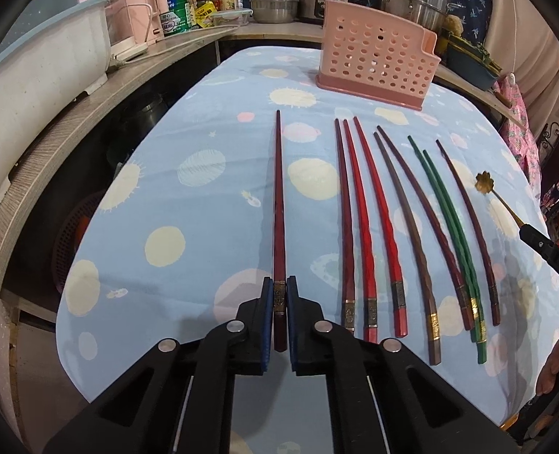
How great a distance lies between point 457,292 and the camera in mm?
136

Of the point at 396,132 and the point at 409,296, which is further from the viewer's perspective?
the point at 396,132

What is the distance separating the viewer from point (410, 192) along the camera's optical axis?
7.28 inches

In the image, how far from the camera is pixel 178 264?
14.6 centimetres

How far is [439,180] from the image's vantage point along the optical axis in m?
0.194

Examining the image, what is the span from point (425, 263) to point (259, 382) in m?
0.146

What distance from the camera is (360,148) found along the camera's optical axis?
0.211m

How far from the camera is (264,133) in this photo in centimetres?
21.5

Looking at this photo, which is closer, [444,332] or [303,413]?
[303,413]

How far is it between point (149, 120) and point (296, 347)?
0.564 m

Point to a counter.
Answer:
[75,109]

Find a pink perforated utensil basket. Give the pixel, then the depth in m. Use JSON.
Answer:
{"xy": [375, 74], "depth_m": 0.247}

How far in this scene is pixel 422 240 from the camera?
0.525 feet

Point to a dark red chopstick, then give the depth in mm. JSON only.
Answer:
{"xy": [278, 206], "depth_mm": 167}

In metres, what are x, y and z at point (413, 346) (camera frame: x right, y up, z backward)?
(0.093, -0.083, -0.118)

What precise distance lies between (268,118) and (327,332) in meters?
0.225

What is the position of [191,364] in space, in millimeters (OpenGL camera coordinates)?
(-29, -45, -59)

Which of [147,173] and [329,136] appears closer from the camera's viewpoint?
[147,173]

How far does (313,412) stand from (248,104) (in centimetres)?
30.8

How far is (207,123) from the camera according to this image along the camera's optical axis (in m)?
0.226
